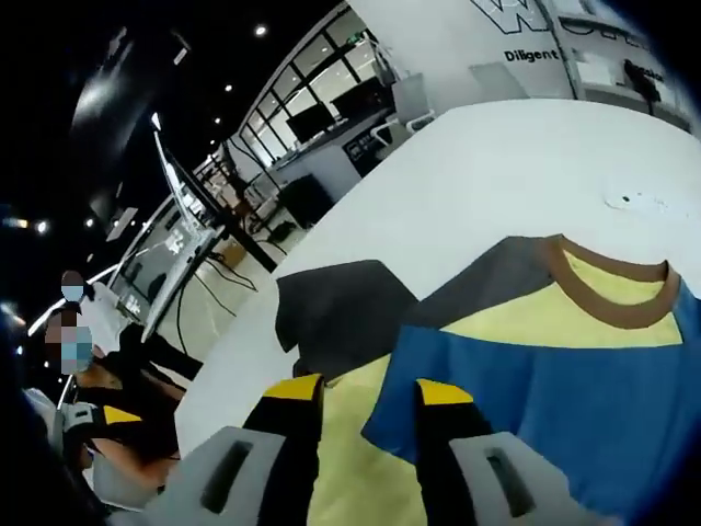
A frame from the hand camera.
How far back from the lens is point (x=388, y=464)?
10.9 centimeters
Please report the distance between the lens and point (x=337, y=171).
190.1 centimeters
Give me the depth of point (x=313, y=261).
33.7 centimeters
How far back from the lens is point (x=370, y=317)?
19.2 centimeters
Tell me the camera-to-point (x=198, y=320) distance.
253.9 centimeters
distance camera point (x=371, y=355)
16.8 centimeters
